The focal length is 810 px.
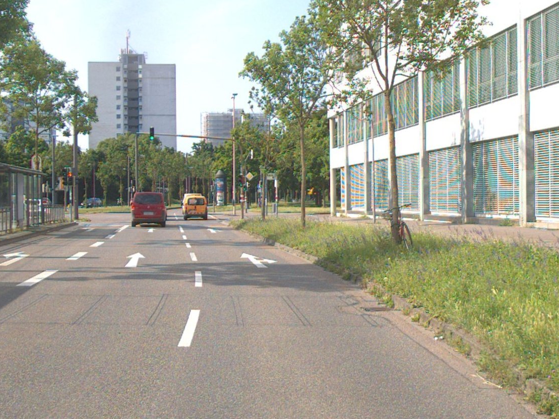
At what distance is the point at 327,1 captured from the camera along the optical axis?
17338mm

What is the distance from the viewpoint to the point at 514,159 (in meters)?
28.1

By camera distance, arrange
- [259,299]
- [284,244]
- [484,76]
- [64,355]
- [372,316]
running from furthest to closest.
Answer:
[484,76] → [284,244] → [259,299] → [372,316] → [64,355]

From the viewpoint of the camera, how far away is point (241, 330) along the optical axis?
9.81 meters

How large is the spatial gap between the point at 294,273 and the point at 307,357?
9461mm

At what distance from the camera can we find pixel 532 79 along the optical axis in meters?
26.4

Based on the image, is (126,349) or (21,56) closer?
(126,349)

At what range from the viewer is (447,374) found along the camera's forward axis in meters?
7.46

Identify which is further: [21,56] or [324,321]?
[21,56]

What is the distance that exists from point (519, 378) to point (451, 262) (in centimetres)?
696

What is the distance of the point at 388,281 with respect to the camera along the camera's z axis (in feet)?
43.6

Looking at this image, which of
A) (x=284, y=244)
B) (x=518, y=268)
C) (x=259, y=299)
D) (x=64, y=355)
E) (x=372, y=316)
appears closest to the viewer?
(x=64, y=355)

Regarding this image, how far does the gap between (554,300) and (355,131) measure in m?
41.6

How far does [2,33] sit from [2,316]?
9664 mm

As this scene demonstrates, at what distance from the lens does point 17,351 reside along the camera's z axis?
8245 mm

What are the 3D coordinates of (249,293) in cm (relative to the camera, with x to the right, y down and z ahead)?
(-51, 134, 1363)

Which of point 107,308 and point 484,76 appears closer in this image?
point 107,308

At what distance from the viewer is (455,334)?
9144 mm

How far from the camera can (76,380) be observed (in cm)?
694

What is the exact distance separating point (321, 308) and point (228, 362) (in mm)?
4042

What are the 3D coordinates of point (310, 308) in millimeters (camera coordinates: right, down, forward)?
(447, 1384, 11920)

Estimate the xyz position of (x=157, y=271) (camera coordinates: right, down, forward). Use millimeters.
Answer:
(-2626, 1263, 17463)

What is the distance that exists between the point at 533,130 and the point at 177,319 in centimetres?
1891
